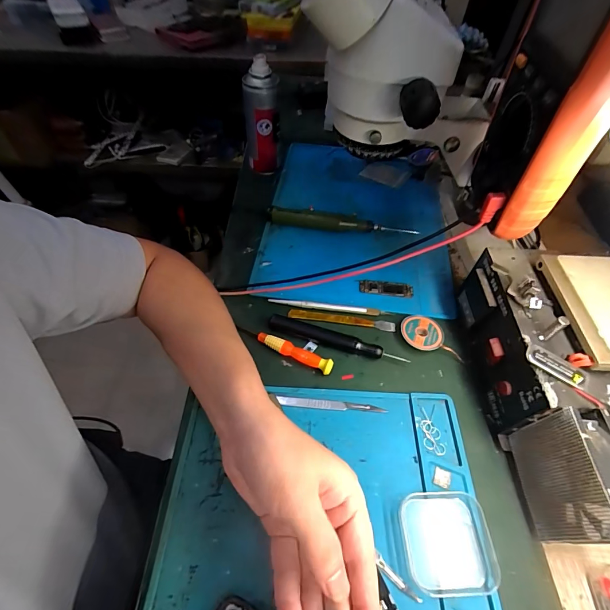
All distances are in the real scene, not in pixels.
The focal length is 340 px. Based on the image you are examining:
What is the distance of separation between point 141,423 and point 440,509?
43.28 inches

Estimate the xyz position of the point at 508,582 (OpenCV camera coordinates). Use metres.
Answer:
(0.153, 0.209, 0.254)

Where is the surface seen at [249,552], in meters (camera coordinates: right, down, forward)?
(-0.042, 0.187, 0.255)

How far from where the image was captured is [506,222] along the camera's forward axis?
0.262 meters

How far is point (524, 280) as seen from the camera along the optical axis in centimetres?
28.7

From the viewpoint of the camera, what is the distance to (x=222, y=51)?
74.9 centimetres

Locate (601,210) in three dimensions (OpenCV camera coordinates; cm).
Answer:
(40.2, -12.9, 45.8)

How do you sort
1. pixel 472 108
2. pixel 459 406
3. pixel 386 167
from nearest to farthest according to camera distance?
pixel 459 406, pixel 472 108, pixel 386 167

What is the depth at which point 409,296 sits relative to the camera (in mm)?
408

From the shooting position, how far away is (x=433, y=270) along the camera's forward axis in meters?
0.435

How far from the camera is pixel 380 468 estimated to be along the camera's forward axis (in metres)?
0.295

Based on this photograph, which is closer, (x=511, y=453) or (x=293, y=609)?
(x=293, y=609)

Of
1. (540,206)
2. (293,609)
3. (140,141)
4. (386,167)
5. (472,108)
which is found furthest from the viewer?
(140,141)

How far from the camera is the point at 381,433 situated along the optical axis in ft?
1.024

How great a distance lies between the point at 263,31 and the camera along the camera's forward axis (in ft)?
2.511

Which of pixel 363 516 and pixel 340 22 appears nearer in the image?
pixel 363 516

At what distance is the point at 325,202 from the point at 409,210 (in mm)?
132

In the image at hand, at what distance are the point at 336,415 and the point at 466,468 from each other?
0.391 feet

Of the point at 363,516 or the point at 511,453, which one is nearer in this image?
the point at 363,516

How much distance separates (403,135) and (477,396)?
0.911ft

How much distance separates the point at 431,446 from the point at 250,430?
0.581ft

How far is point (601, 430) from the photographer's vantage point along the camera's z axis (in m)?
0.237

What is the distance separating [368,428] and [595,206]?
444mm
